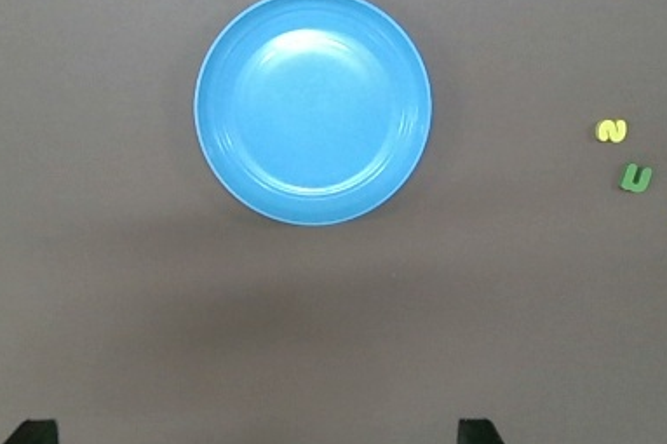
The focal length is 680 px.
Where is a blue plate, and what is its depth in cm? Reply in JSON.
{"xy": [312, 107], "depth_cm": 58.4}
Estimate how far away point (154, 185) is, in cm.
59.9
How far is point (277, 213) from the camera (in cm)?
58.4
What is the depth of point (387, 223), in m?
0.61
